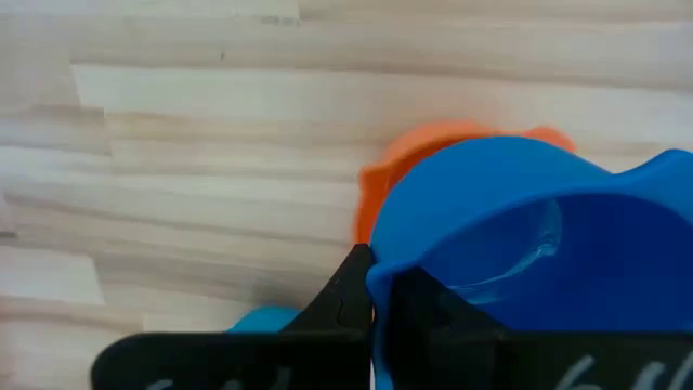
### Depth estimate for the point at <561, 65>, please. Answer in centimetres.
15.3 centimetres

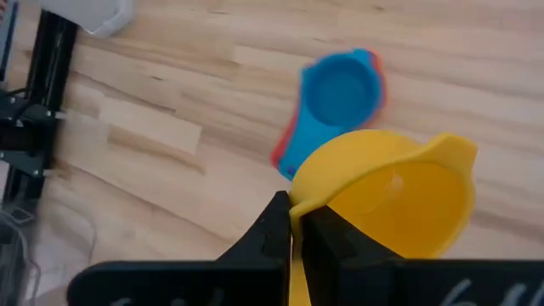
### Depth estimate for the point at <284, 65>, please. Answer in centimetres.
34.9 centimetres

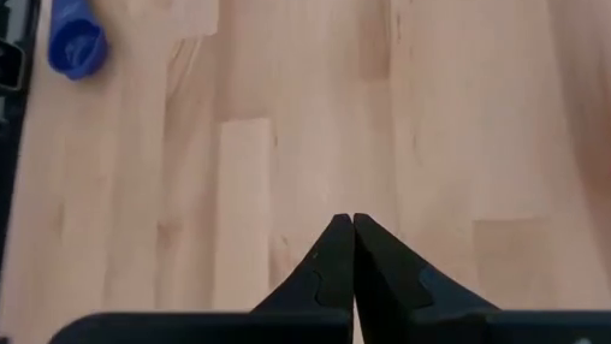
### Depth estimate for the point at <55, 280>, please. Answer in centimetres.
32.7 centimetres

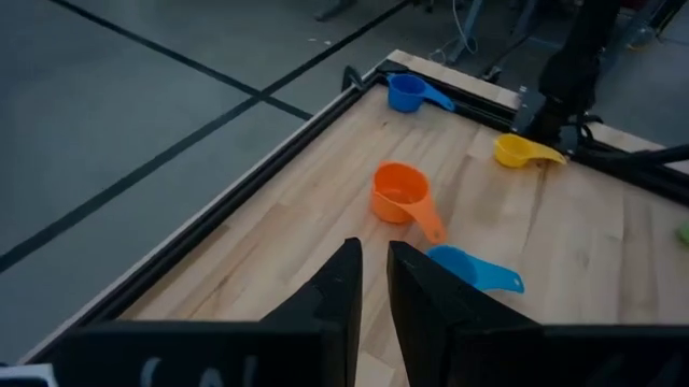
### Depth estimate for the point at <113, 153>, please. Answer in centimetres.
170.1 centimetres

